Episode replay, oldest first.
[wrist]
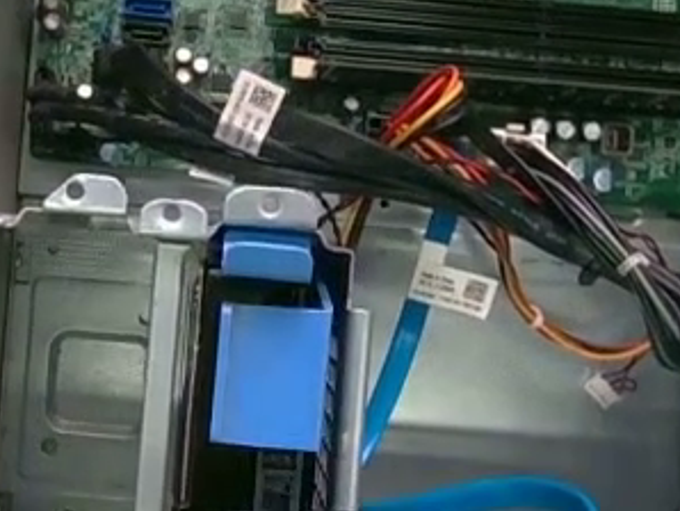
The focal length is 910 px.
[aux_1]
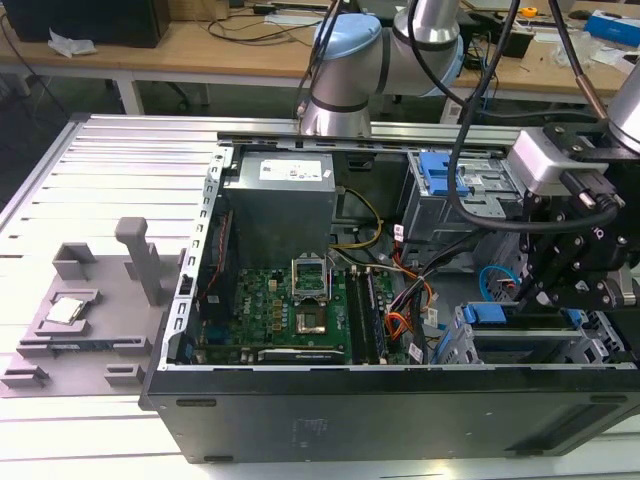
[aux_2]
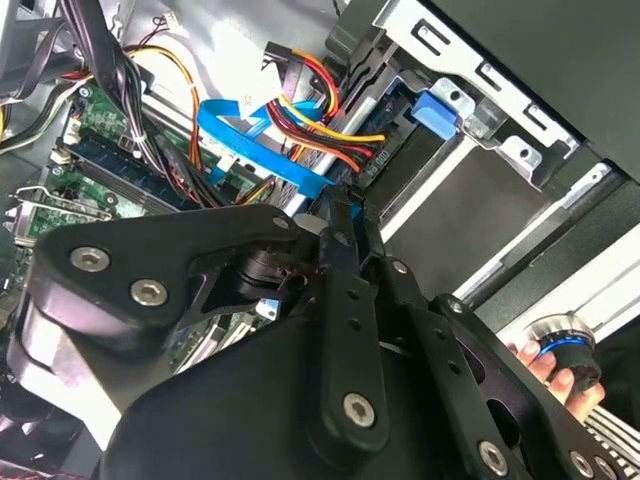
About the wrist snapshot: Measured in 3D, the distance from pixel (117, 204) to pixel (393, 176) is 98 millimeters.
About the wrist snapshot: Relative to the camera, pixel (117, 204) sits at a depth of 162 millimeters.
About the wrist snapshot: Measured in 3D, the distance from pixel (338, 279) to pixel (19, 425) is 183 millimeters.
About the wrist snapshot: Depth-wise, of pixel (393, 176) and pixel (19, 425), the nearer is pixel (393, 176).
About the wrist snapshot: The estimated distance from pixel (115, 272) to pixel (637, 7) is 204 millimeters.
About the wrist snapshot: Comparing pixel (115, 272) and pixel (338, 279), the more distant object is pixel (115, 272).
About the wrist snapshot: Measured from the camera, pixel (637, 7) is 322 millimeters away.
